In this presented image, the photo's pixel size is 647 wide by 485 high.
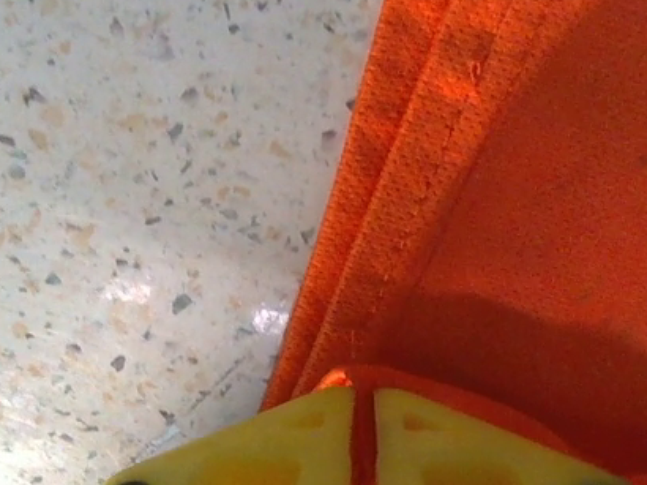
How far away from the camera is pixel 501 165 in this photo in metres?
0.100

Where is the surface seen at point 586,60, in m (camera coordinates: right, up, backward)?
(0.042, 0.029, -0.093)

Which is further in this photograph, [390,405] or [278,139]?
[278,139]

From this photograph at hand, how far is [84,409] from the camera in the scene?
128 millimetres

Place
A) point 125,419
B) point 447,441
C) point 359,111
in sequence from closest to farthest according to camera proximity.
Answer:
point 447,441, point 359,111, point 125,419

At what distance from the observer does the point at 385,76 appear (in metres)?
0.093

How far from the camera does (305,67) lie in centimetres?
9.8

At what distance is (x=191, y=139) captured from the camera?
0.104m

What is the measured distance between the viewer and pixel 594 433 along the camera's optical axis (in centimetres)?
12.1

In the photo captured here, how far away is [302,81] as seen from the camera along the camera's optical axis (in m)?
0.099

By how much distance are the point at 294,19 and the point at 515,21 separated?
0.034 metres

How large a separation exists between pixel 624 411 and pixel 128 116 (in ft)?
0.352

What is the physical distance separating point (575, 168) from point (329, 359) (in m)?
0.054

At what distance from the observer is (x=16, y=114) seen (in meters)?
0.103

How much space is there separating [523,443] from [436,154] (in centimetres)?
4.4

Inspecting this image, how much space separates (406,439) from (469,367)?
45mm

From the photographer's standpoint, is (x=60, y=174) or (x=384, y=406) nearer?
(x=384, y=406)

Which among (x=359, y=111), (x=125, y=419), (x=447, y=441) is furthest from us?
(x=125, y=419)

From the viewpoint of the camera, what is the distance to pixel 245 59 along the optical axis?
0.322 feet

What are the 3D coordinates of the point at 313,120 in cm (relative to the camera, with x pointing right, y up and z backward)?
(-0.2, 2.0, -10.2)

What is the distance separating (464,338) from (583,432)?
0.107ft

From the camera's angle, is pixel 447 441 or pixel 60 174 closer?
pixel 447 441

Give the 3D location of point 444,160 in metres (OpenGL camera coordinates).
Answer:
(0.019, 0.013, -0.096)
